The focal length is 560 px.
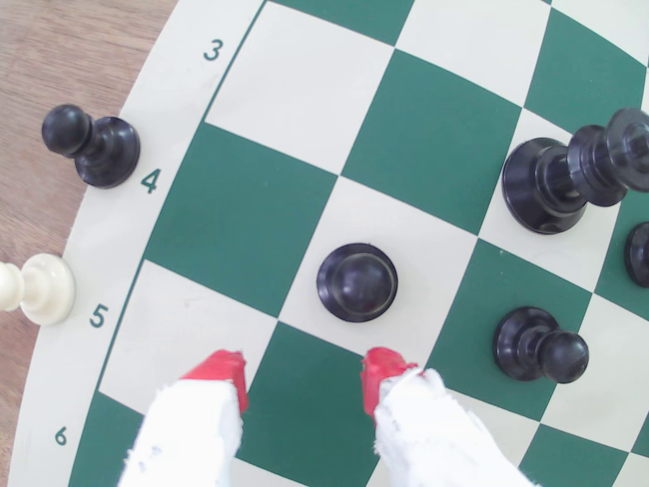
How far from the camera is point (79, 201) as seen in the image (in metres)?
0.135

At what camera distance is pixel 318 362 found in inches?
5.20

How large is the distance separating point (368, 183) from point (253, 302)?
0.130 feet

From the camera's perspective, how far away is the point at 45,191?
13.6cm

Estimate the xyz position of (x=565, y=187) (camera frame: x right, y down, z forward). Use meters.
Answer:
(0.055, -0.013, 0.115)

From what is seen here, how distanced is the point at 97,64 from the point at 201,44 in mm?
31

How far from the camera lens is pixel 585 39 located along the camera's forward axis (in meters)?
0.137

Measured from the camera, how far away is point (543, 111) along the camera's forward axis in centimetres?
13.6

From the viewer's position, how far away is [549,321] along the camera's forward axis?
0.126 metres

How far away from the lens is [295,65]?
0.136 m

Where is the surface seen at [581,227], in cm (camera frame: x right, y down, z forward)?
(6.8, -0.5, 13.4)

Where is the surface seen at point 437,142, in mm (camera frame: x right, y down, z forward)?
(28, -25, 135)

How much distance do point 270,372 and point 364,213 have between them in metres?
0.045

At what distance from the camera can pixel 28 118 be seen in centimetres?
13.7

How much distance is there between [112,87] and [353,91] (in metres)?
0.065

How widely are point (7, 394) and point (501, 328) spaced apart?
13.8 centimetres

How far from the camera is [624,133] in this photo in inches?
3.31
